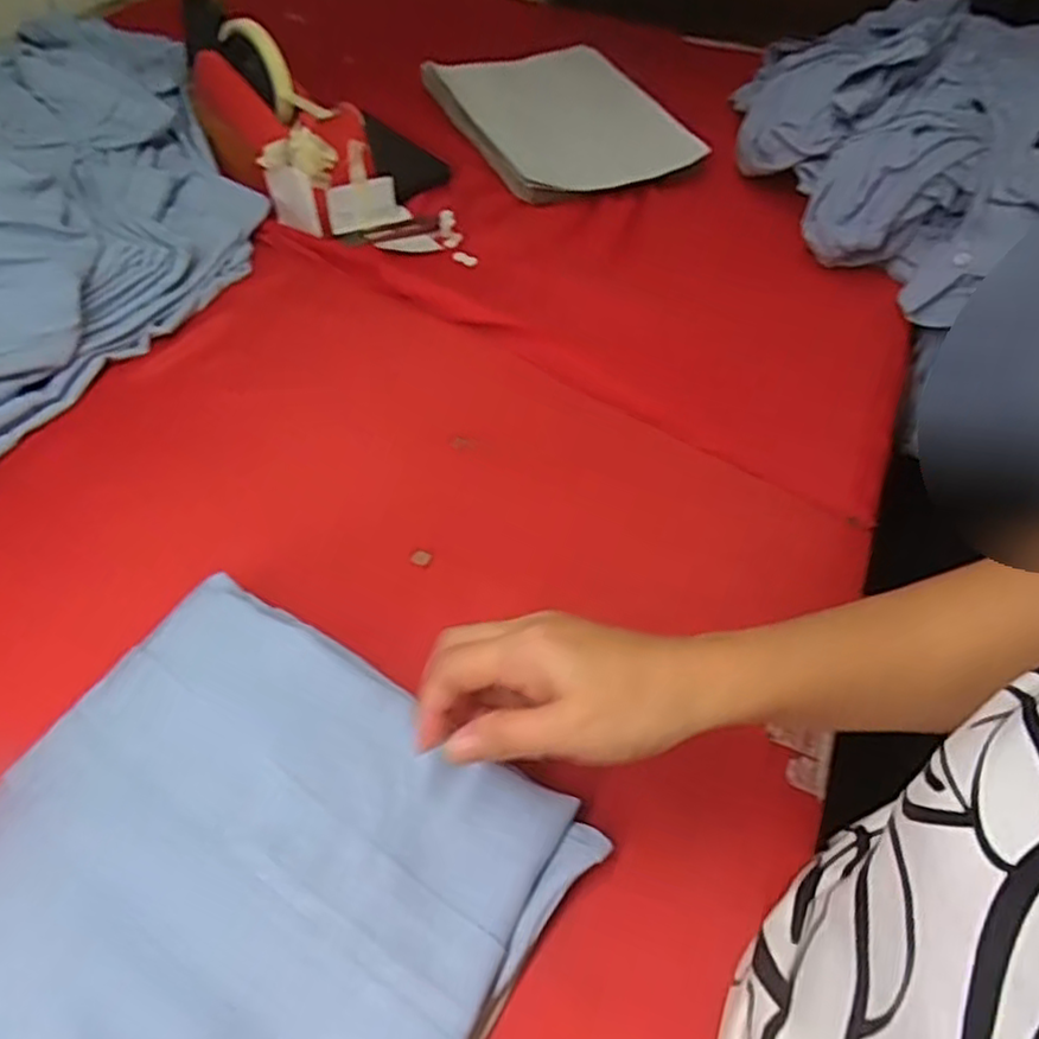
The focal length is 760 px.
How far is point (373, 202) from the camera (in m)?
0.68
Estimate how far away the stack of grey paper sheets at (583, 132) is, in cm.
80.9
